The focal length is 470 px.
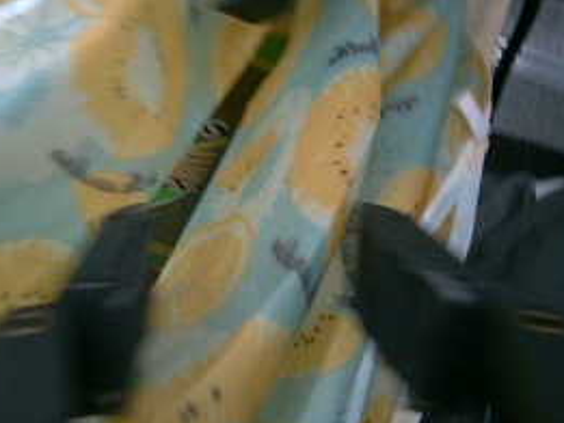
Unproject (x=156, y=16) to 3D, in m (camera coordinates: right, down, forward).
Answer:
(-0.035, -0.054, 0.125)

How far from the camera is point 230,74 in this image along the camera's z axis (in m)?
0.14

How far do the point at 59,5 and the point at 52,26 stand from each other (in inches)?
0.42

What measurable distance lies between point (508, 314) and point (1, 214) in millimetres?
90

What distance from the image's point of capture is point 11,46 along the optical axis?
115mm

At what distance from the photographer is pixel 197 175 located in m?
0.12

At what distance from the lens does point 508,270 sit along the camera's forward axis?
0.916 ft

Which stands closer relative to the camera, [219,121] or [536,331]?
[536,331]

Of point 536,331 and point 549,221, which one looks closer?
point 536,331

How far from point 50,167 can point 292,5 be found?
0.07m

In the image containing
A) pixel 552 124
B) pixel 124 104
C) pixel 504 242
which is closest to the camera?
pixel 124 104

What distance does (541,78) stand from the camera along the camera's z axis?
138.4cm

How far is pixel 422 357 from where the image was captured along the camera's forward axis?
72 millimetres

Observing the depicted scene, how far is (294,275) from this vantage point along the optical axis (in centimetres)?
8.1

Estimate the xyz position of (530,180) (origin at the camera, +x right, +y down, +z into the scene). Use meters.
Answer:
(0.159, -0.021, 0.328)

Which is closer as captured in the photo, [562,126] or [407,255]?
[407,255]

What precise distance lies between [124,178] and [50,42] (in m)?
0.05

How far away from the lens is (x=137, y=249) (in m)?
0.08

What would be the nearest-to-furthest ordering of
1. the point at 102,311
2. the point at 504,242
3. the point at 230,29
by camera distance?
the point at 102,311
the point at 230,29
the point at 504,242

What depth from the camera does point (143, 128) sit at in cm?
11.4

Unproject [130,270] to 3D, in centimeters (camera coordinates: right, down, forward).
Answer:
(-2.4, 0.9, 7.1)
